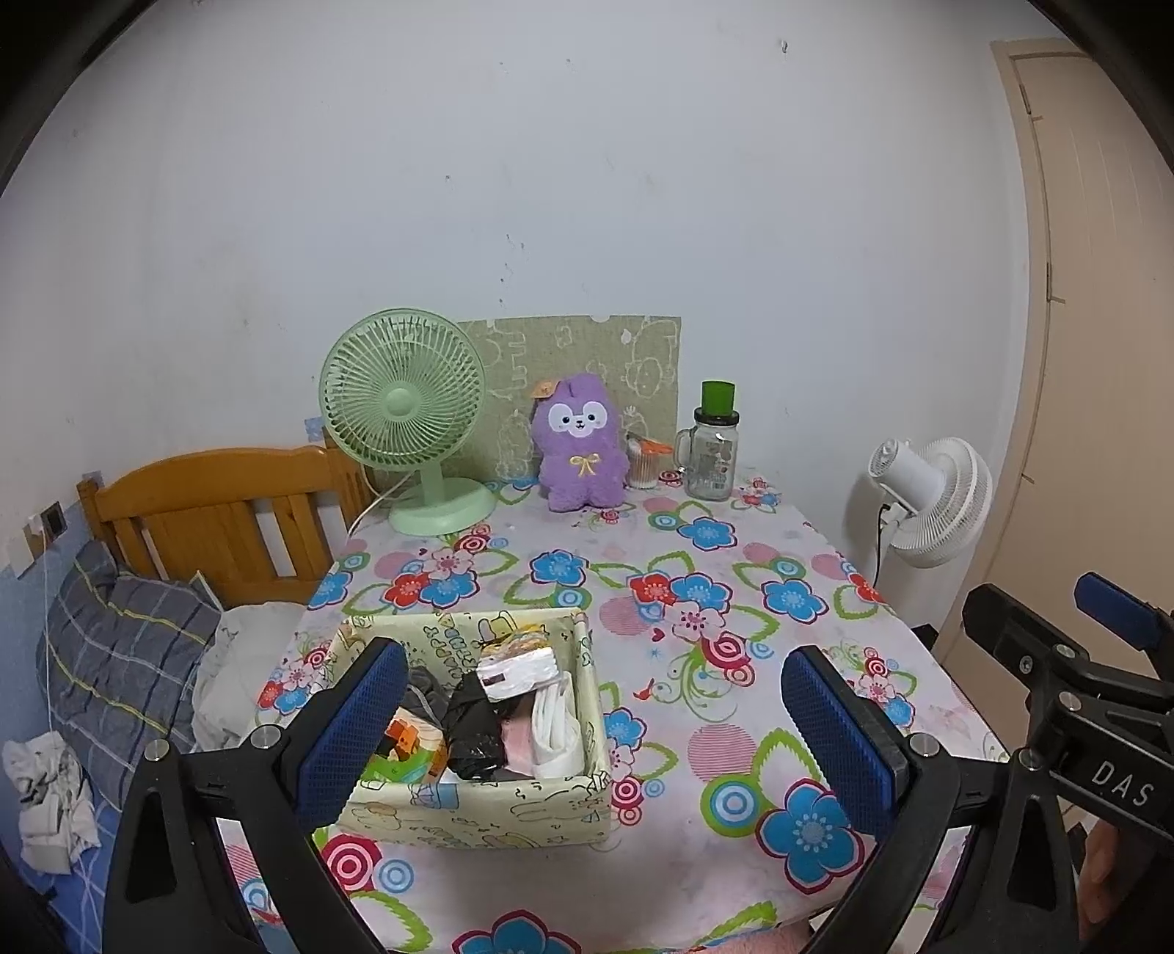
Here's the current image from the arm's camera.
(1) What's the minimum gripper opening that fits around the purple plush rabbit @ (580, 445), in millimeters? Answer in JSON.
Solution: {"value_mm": 128}
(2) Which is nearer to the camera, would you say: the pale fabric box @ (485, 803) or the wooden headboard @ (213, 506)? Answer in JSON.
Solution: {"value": "pale fabric box"}
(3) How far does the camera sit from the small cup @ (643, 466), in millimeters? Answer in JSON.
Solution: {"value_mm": 741}
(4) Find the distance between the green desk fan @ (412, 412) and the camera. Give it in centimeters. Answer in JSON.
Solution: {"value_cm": 51}
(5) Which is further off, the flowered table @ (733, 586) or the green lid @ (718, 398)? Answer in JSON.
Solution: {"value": "green lid"}
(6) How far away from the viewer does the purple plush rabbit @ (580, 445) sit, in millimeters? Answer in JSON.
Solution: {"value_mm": 673}
